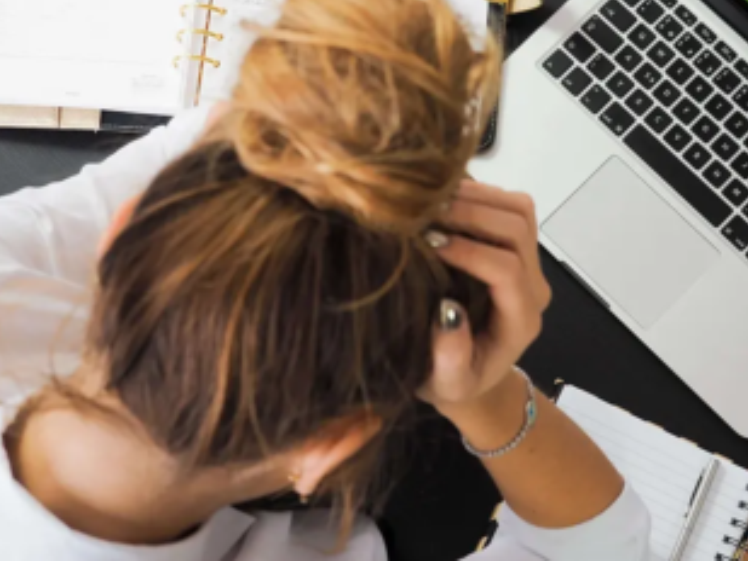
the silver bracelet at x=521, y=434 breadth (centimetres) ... 5.3
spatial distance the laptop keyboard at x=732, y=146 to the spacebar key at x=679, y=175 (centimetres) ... 4.3
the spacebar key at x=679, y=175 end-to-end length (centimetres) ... 9.1
